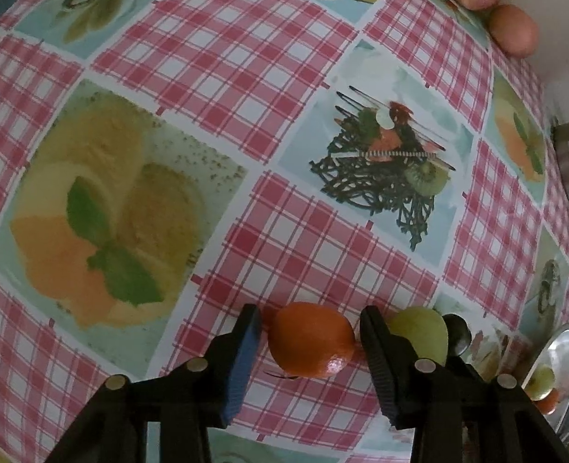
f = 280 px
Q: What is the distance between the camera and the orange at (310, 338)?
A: About 103 millimetres.
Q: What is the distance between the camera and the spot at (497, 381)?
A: About 58 millimetres.
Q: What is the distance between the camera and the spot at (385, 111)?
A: About 157 millimetres.
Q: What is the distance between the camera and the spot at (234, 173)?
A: About 132 millimetres.
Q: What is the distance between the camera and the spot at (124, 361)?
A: About 110 millimetres.
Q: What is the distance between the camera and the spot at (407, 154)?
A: About 158 millimetres.
